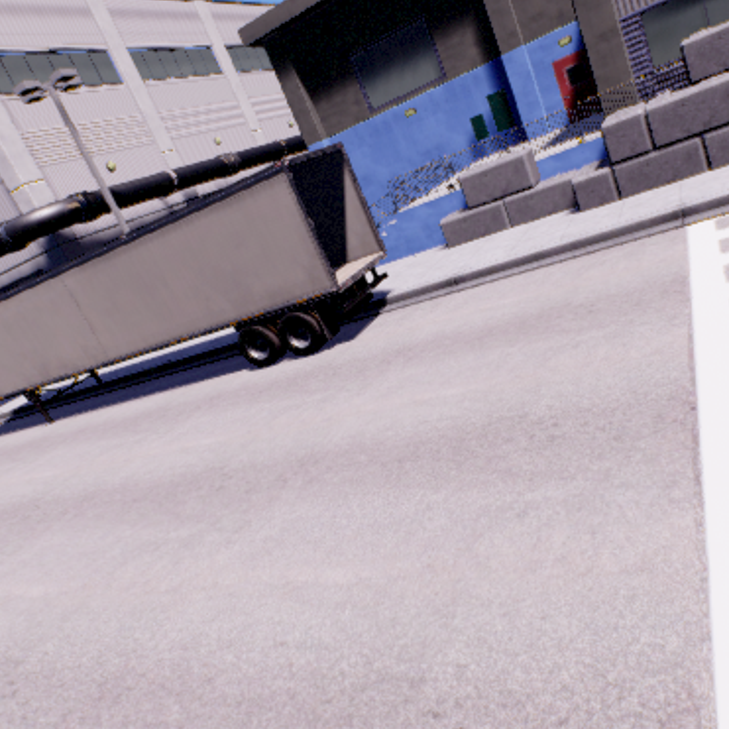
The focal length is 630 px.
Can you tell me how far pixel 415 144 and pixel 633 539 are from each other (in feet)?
86.9

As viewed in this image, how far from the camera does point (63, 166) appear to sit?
27.0 m

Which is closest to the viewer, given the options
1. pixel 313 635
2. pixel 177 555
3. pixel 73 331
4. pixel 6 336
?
pixel 313 635

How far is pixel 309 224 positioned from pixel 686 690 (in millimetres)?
10943

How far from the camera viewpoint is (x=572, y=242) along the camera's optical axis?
43.3 feet

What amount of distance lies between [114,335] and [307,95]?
1784cm

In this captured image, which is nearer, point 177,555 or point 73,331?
point 177,555

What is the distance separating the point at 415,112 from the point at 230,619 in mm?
25691

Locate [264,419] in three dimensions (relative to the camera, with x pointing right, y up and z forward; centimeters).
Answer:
(-178, -99, 1152)

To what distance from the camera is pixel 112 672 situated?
6.14 meters

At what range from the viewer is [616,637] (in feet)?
13.3

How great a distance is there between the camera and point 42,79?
88.9 feet

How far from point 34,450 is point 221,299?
713 centimetres

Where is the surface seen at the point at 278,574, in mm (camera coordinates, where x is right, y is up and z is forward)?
(-868, -2154, 6503)

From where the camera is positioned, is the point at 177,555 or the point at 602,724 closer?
the point at 602,724

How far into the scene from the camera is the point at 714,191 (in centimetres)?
1220

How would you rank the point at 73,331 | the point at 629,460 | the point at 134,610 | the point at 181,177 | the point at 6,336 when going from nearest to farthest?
the point at 629,460 → the point at 134,610 → the point at 73,331 → the point at 6,336 → the point at 181,177

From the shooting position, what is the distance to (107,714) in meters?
5.60

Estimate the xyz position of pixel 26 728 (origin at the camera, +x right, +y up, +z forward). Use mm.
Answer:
(-3071, -3322, 5921)

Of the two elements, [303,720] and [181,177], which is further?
[181,177]

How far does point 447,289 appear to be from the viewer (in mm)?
14674

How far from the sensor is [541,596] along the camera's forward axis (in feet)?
15.3

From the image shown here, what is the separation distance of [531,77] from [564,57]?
1425 millimetres
